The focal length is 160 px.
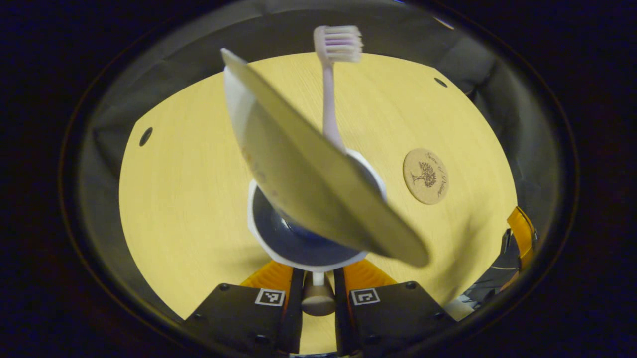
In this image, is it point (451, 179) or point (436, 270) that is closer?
point (436, 270)

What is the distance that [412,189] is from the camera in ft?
0.697

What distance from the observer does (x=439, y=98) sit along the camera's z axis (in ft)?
0.949

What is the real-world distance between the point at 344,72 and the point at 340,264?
1.332 feet

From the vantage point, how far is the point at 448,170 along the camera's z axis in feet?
0.732

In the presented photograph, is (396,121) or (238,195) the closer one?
(238,195)

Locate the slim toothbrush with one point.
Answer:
(331,85)

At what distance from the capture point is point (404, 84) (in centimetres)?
28.9

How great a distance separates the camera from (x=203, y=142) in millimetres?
226

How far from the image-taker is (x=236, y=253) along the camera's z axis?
17.9cm

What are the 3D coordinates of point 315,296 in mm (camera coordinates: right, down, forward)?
(-2, 76, 72)

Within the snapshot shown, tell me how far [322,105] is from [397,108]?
15.1 cm

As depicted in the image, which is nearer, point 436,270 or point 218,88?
point 436,270

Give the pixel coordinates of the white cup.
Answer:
[279, 248]

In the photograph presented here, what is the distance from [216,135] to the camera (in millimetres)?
230

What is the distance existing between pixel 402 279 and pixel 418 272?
0.033 metres

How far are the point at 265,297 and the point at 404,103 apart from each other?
0.393m

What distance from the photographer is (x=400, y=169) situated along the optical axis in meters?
0.221

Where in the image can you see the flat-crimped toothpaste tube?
(308,184)

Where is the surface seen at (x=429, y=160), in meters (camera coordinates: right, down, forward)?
(0.192, -0.044, 0.227)
